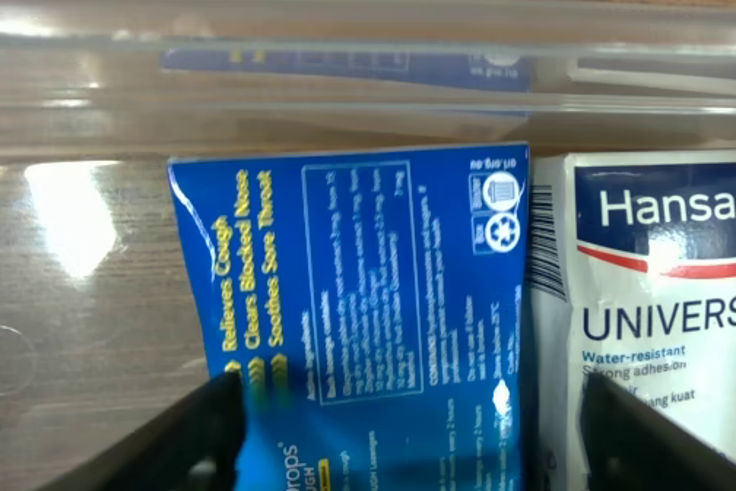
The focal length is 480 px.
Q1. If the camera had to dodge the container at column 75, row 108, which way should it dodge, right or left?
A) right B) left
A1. A

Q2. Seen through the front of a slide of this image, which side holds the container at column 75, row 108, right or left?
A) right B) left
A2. B

